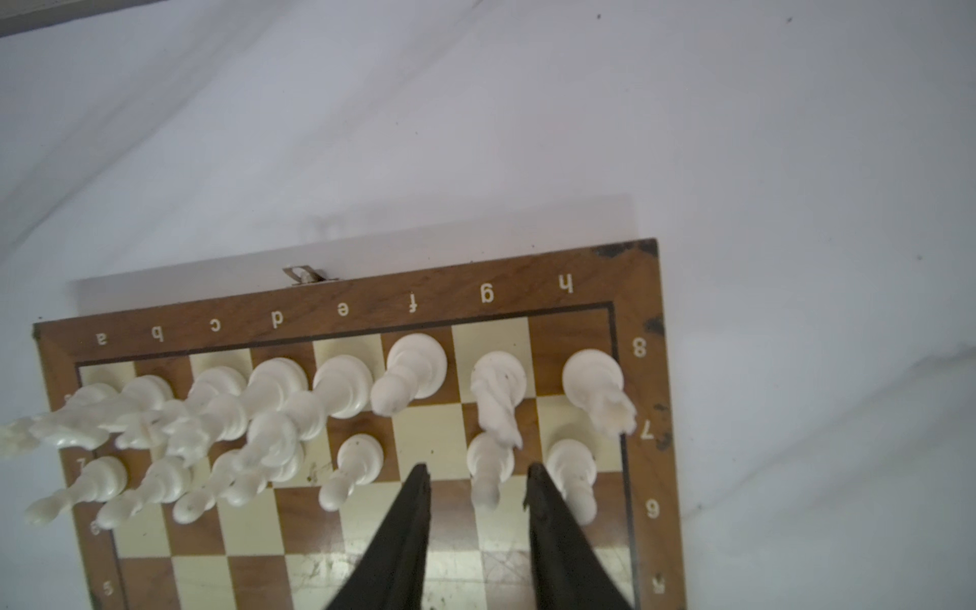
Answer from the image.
- After the wrist spins the camera 180 degrees about its viewing axis, where does the board located at (272, 553) appear, right or left?
- right
- Should the camera swing right or left to bring the board located at (272, 553) toward the centre of the view?
- left
